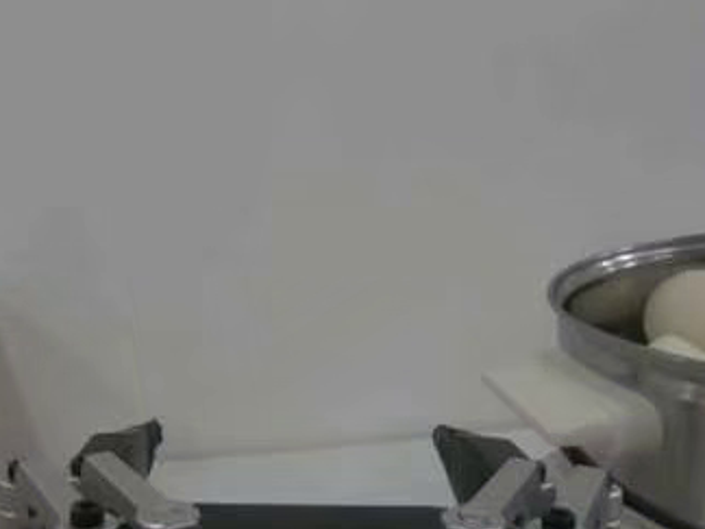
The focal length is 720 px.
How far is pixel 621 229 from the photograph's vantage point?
0.69 m

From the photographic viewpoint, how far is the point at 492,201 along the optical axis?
0.68 metres

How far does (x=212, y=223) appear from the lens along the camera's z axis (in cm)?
67.2

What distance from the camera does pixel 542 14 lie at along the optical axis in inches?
25.77

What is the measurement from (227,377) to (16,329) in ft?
0.71

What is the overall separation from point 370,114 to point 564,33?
0.605 ft

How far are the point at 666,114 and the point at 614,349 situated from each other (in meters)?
0.45

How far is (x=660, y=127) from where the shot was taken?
0.68 m

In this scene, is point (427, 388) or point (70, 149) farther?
point (427, 388)

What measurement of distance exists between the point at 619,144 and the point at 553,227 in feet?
0.30

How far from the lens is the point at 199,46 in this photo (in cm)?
64.1

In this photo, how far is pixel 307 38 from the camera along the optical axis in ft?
2.12

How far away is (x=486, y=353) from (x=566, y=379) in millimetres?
390

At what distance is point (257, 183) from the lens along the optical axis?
0.67 metres

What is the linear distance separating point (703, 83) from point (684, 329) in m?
0.34

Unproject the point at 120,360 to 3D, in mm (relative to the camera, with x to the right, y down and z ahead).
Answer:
(-232, 95, 693)

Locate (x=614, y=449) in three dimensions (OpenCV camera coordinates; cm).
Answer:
(9.9, 7.1, 28.6)

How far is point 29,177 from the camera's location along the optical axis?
2.145 feet

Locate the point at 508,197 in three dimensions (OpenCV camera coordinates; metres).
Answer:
(0.142, -0.063, 0.683)
